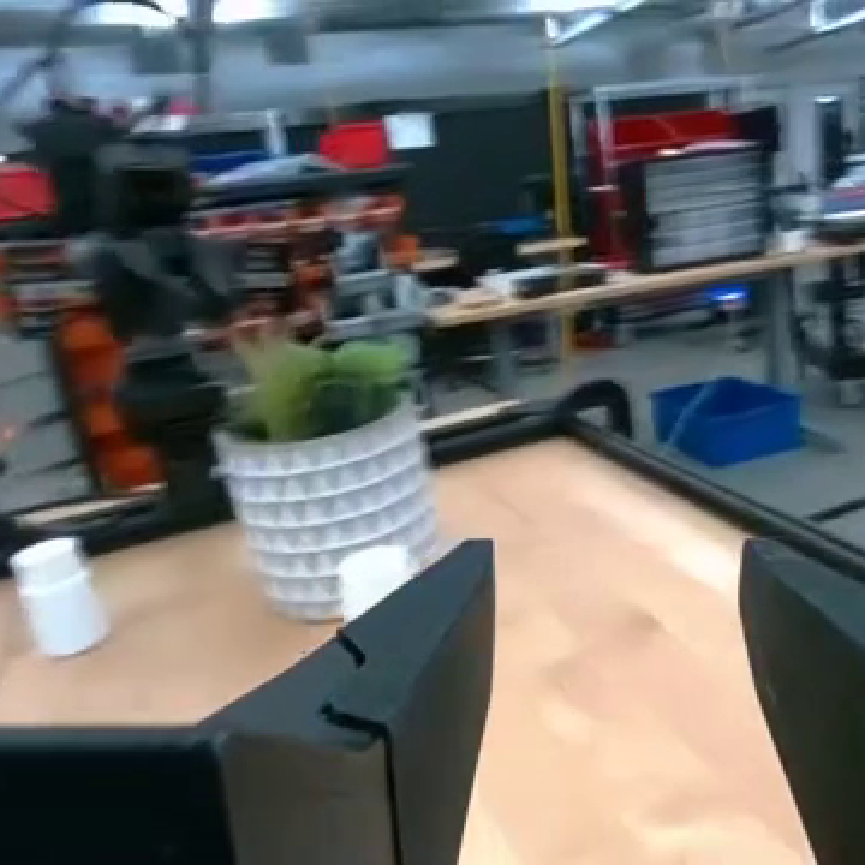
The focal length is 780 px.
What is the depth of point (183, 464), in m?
0.692
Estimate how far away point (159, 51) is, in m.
4.313
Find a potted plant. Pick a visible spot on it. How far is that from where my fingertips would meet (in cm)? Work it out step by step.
Where the fingertips would meet: at (615, 566), depth ~ 10.9 cm
Potted plant: at (320, 445), depth ~ 46.7 cm
Forward = object depth - fingertip depth = 46.7 - 10.9 = 35.8 cm
Right of the fingertips ~ -14.2 cm
Down from the fingertips ~ -1.2 cm
Straight-line distance = sqrt(forward**2 + right**2 + down**2) = sqrt(35.8**2 + (-14.2)**2 + (-1.2)**2) = 38.5 cm
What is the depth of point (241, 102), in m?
4.389
